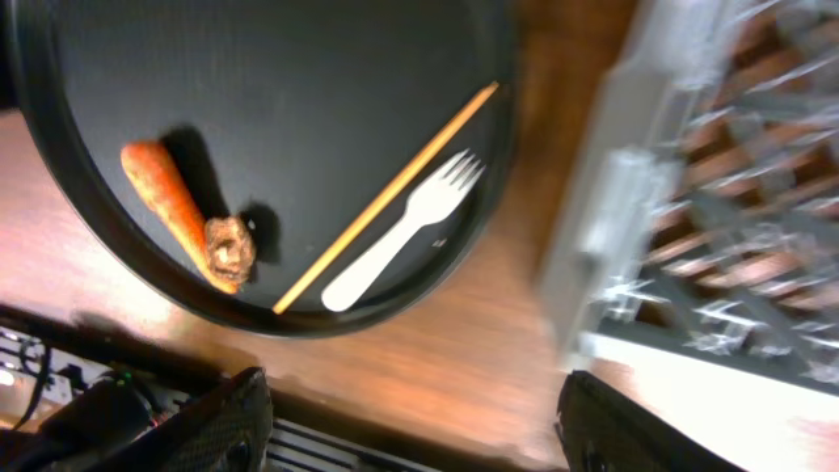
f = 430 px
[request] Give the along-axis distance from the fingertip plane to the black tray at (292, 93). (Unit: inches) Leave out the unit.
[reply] 9.0
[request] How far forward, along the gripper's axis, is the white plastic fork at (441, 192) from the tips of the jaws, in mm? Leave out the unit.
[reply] 196
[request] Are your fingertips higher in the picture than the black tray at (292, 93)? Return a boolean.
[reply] False
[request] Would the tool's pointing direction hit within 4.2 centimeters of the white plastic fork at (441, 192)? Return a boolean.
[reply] True
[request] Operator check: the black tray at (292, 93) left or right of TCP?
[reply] left
